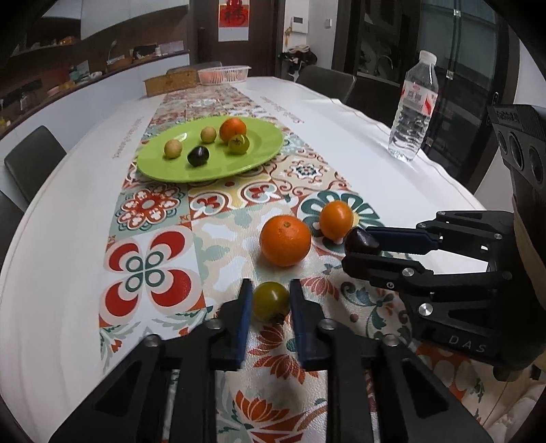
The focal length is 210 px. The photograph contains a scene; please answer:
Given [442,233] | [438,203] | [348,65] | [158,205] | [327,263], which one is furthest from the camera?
[348,65]

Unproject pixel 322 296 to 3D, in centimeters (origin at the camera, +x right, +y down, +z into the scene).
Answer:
(3.8, 4.8, 14.7)

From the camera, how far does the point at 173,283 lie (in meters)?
0.148

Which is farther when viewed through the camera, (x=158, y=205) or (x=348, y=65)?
(x=348, y=65)

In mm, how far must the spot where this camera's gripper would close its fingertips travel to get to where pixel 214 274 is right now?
51

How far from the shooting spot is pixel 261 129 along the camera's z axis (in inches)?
12.18

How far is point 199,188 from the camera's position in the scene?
22.8 cm

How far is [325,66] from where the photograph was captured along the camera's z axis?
148.3 cm

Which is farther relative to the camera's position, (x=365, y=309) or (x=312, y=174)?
(x=312, y=174)

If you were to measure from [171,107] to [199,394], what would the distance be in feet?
2.248

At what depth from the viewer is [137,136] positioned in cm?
35.8

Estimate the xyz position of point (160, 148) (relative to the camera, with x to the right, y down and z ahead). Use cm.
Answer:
(-17.1, -12.9, 27.5)

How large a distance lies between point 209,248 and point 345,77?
74.3 centimetres

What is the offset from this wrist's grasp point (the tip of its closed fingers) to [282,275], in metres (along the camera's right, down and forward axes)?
(0.009, -0.001, 0.028)

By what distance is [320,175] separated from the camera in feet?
0.831

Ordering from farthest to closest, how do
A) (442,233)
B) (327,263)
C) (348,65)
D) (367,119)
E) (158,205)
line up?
1. (348,65)
2. (367,119)
3. (158,205)
4. (327,263)
5. (442,233)

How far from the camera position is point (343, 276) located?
0.523ft

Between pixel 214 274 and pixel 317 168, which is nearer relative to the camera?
pixel 214 274

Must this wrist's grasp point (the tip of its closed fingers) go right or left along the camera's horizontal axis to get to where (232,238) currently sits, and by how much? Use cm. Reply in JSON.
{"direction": "left", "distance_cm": 3.3}

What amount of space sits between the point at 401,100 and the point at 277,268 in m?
0.349

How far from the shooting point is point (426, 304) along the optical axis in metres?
0.072

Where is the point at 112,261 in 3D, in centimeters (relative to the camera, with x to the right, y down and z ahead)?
(-14.9, 2.8, 15.5)

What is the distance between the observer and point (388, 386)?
0.047 metres

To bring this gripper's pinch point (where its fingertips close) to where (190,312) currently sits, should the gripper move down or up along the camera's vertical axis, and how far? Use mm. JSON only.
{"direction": "down", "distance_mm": 23}

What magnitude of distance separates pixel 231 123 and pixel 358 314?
27.7cm

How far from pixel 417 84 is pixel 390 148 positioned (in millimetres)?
142

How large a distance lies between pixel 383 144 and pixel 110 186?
0.497 meters
